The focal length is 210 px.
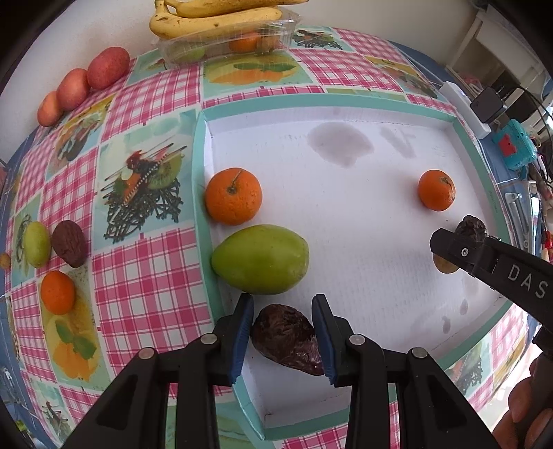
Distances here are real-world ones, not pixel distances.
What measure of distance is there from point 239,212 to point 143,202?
0.090m

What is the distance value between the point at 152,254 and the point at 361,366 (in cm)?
14.6

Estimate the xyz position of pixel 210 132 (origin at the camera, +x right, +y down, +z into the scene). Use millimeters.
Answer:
(-57, -91, 150)

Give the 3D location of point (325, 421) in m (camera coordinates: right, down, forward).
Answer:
(0.028, 0.111, 0.095)

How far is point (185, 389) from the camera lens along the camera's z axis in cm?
4.9

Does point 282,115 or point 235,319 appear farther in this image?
point 282,115

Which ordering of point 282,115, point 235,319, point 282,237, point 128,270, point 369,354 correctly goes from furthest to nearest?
point 282,115 → point 128,270 → point 282,237 → point 235,319 → point 369,354

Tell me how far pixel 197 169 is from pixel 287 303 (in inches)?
4.05

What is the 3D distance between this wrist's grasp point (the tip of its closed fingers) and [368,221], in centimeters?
8.5

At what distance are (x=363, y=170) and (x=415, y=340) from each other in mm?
144

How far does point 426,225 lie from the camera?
0.492 ft

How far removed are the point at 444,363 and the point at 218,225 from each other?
209 millimetres

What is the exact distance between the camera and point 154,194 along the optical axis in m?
0.144

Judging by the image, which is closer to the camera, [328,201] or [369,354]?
[369,354]

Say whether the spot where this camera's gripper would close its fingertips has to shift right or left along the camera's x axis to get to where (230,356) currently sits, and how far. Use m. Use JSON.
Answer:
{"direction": "left", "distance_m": 0.018}

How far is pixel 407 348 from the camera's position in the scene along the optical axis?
0.128 meters

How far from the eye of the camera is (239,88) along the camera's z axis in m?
0.167

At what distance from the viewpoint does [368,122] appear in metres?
0.171

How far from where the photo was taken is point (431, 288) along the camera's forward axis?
13.8 cm

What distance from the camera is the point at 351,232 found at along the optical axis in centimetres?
14.4

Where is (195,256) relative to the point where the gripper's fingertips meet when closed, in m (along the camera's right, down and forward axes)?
(-0.057, -0.026, 0.006)

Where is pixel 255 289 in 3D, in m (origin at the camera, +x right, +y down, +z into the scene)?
(-0.013, 0.024, 0.109)

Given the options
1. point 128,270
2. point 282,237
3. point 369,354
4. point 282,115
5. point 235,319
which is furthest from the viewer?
point 282,115

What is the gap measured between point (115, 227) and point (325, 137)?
0.191m

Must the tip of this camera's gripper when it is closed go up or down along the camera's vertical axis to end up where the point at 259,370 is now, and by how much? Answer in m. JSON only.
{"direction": "down", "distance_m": 0.048}

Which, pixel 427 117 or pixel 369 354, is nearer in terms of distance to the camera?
pixel 369 354

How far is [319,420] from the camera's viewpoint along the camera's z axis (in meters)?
0.097
